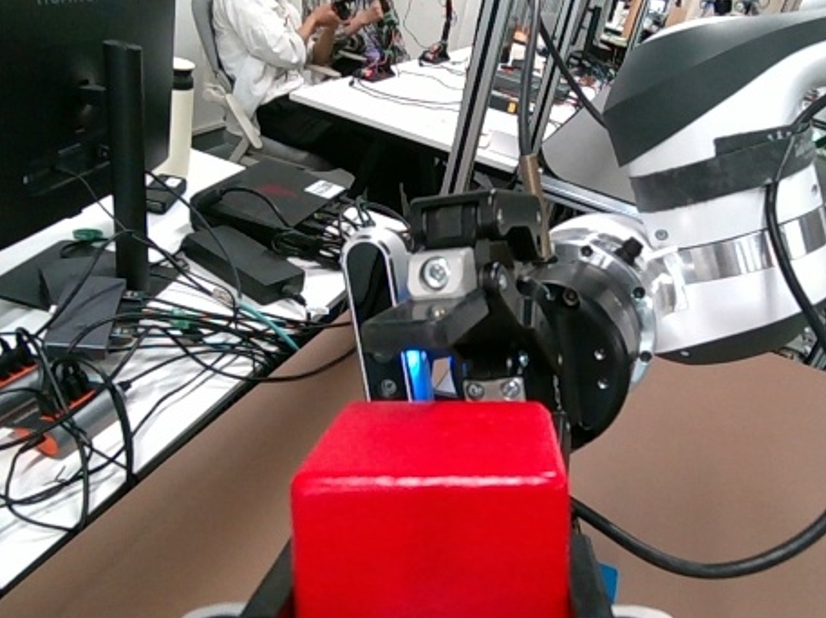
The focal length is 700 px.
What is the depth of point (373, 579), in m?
0.123
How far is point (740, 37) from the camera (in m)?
0.331
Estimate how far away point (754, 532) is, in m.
0.859
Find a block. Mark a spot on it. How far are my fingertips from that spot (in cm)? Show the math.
Where the fingertips would meet: pixel (438, 570), depth ≈ 16.4 cm
Block: pixel (432, 561), depth ≈ 12.3 cm
Forward = object depth − fingertip depth = 12.3 − 16.4 = -4.1 cm
Right of the fingertips ≈ 0.2 cm
Down from the fingertips ≈ -1.7 cm
Distance = √(forward² + right² + down²) = √((-4.1)² + 0.2² + (-1.7)²) = 4.4 cm
